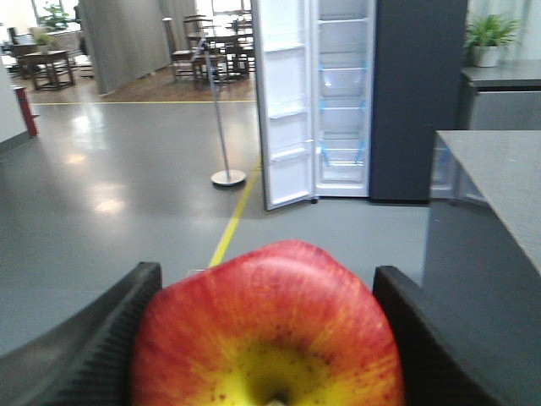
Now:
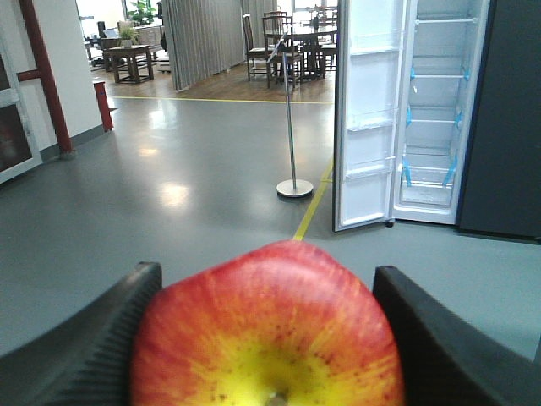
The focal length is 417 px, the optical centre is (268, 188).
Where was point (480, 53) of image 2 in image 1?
[373, 48]
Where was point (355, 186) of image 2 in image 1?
[280, 168]
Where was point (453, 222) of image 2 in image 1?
[366, 194]
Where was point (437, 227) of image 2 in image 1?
[354, 200]
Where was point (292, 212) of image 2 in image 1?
[227, 199]
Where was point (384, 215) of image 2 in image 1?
[308, 193]
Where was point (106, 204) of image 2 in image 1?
[42, 207]
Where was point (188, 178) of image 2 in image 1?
[123, 177]
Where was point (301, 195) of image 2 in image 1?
[235, 183]
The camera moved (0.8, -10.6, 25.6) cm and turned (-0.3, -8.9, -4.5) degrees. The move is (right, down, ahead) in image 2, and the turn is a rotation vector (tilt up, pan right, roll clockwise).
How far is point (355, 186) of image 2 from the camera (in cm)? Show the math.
Same point in image 1: (280, 168)
Lens distortion: small
Corrected for the turn = (280, 168) rotated by (0.3, 8.9, 4.5) degrees = (347, 169)
Disparity in y = 169 − 186 = -17 px
Pixels from centre = 169 − 188 = -19 px
Depth = (focal length × move down − pixels from centre × move ahead) ÷ disparity = (417 × (-10.6) − (-19) × 25.6) ÷ (-17) = (-4420.2 − (-486.4)) ÷ (-17) = -3933.8 ÷ (-17) = 231.4 cm
